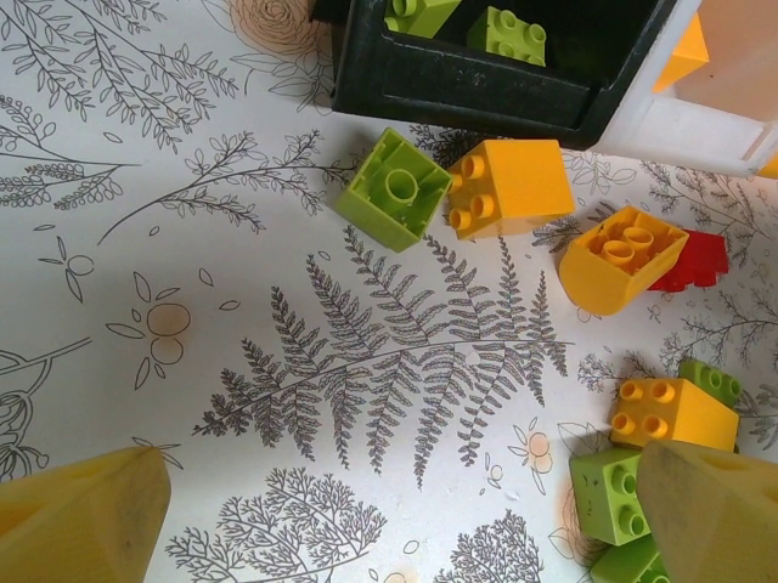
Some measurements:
Which way, left or right in the camera's view, would the red brick at 693,260 move if kicked on the side turned toward the green square brick at 395,187?
right

To reach the red brick at 693,260 starting at the green square brick at 395,187, which would be the wrong way to move in the image, right or left?
left

